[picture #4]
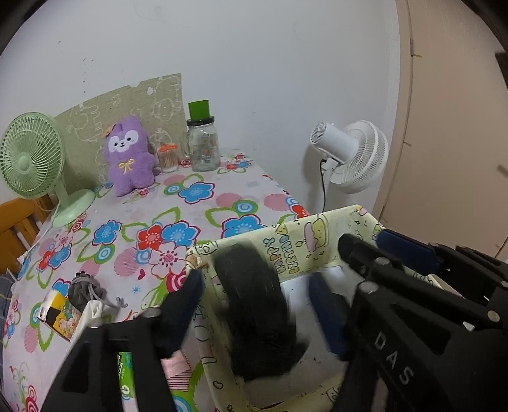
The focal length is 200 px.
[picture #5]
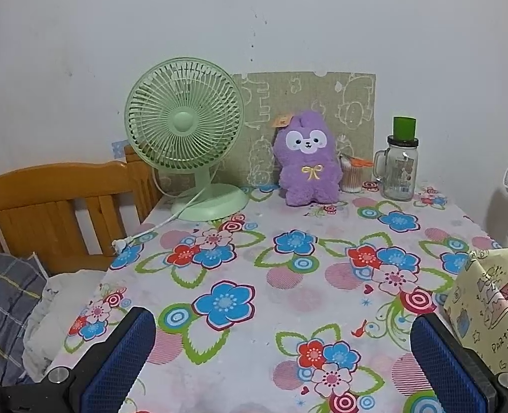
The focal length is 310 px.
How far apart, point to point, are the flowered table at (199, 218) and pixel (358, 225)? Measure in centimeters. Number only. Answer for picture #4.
26.9
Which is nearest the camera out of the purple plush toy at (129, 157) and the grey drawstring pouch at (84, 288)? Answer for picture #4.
grey drawstring pouch
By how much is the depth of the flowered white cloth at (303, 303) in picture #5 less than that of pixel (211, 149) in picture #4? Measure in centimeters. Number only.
12.2
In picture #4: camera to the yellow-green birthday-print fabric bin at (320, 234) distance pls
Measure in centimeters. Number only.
20.9
